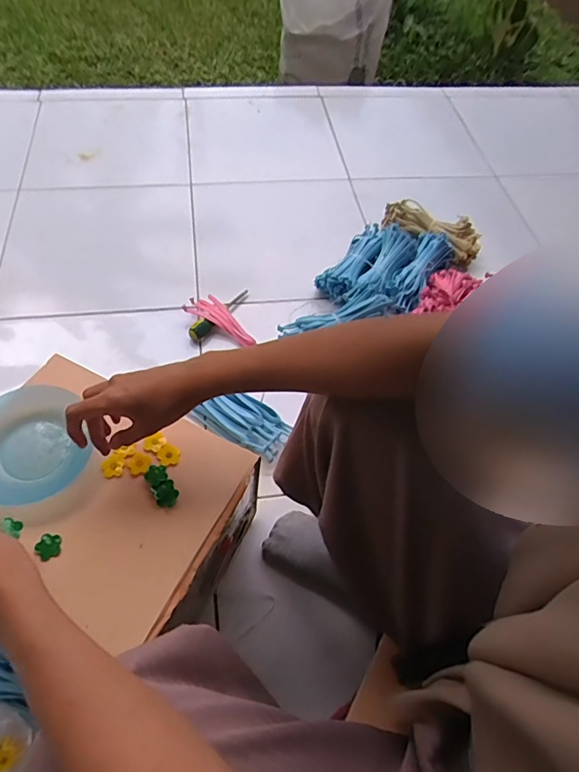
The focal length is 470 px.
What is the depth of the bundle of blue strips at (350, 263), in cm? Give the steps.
Endpoints: (383, 232), (321, 296)
Real size ≈ 18.5 cm
Apparent size = √((383 − 321)² + (296 − 232)²) = 89 px
Depth = focal length × real size ÷ apparent size = 470 × 18.5 ÷ 89 = 97.7 cm
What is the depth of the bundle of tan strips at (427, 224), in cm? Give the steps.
Endpoints: (389, 203), (479, 252)
Real size ≈ 23.1 cm
Apparent size = √((479 − 389)² + (252 − 203)²) = 102 px
Depth = focal length × real size ÷ apparent size = 470 × 23.1 ÷ 102 = 106.4 cm
